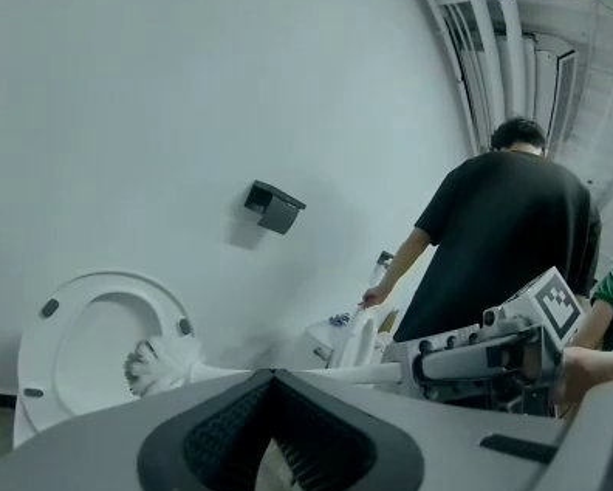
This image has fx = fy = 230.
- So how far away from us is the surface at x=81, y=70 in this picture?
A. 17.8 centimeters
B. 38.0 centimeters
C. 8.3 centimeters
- B
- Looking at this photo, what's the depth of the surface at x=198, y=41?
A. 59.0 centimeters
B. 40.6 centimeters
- A
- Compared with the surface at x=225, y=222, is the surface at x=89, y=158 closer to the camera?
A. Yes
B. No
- A
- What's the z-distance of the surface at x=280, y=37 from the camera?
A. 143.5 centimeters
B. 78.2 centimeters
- B
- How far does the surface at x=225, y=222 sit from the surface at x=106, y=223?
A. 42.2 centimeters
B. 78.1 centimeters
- A
